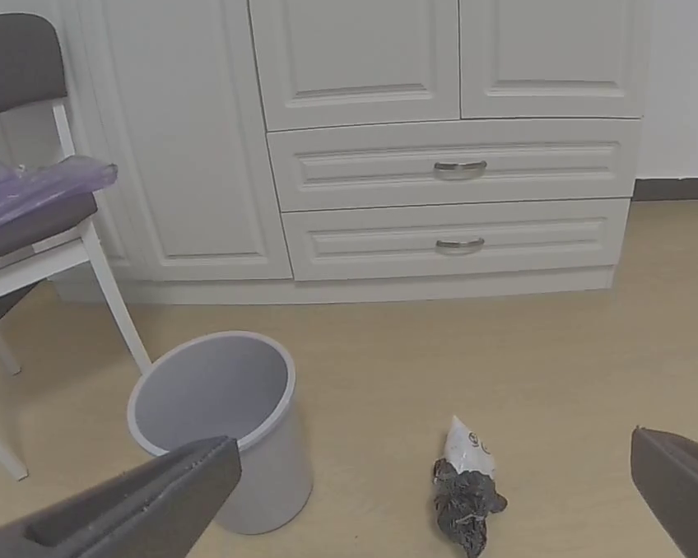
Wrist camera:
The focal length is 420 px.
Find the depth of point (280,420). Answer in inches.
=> 20.2 inches
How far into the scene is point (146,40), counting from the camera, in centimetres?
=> 77.5 centimetres
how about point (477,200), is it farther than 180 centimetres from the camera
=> no
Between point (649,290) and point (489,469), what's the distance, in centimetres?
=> 69.6 centimetres
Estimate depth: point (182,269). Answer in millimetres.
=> 1087 millimetres
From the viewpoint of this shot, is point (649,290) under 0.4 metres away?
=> no
